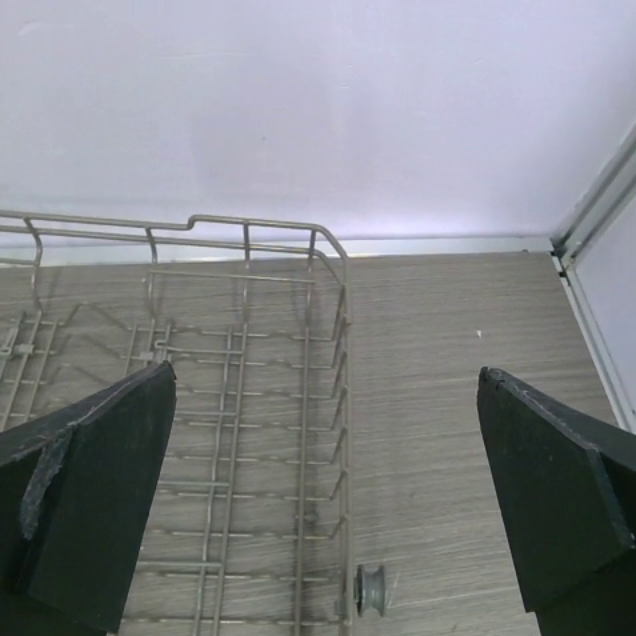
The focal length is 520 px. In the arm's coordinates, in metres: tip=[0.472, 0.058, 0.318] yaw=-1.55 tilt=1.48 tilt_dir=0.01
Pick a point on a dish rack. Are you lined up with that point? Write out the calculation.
Dish rack: pixel (246, 556)
Going straight down, the gripper lands at: (294, 563)
Error right in the picture ≈ -0.037 m
Error up in the picture ≈ 0.004 m
Picture right, in the arm's axes = (cos(yaw), sin(yaw)) = (cos(-1.55), sin(-1.55)) = (0.021, -1.000)
Picture up, in the arm's axes = (-sin(yaw), cos(yaw)) = (1.000, 0.021)
Move = error right × picture right + error up × picture up = -0.037 × (0.021, -1.000) + 0.004 × (1.000, 0.021) = (0.003, 0.037) m
Target = tip + move = (0.472, 0.058) + (0.003, 0.037) = (0.475, 0.095) m
Length of the move = √(0.003² + 0.037²) = 0.037 m
Lined up (within 0.02 m)? 0.037 ≥ 0.02, so no
